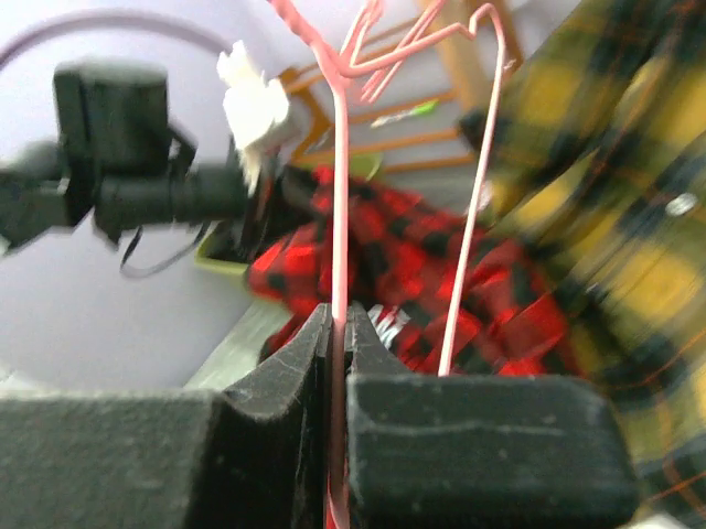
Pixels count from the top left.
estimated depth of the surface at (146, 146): 322 mm.
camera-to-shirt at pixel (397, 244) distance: 519 mm.
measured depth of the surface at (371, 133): 839 mm.
